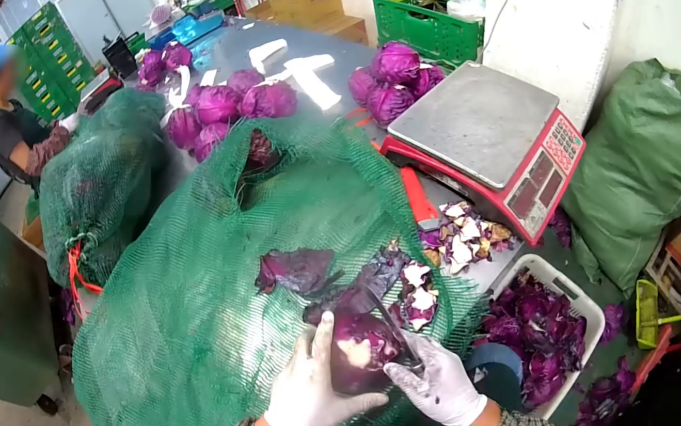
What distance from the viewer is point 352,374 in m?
0.316

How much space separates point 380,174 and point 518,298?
73.0cm

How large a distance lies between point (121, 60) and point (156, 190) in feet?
4.057

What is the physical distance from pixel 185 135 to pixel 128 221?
0.262m

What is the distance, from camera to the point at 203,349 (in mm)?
415

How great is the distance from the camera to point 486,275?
0.444 m

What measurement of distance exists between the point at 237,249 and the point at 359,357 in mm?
304

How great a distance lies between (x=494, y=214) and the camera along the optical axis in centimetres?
46.7

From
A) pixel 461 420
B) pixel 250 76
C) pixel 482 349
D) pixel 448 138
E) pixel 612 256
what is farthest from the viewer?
pixel 612 256

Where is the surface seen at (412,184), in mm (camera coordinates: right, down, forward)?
(128, -52, 556)

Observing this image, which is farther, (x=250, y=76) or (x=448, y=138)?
(x=250, y=76)

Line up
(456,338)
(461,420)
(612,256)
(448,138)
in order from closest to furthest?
(461,420)
(456,338)
(448,138)
(612,256)

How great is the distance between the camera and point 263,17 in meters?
2.423

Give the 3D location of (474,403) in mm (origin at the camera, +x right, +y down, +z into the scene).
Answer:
(137, 195, 260)

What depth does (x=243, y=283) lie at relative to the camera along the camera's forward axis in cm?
51.7

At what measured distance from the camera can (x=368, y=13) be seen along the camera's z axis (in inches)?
76.12

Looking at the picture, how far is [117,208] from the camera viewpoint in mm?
534

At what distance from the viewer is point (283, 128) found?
1.906 feet

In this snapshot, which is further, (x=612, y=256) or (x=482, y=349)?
(x=612, y=256)

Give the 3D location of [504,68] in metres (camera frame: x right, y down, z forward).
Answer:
(0.628, -0.563, 1.012)

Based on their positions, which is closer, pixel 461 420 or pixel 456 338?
pixel 461 420

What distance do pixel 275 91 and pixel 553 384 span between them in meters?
1.140

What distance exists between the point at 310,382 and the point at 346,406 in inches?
1.99
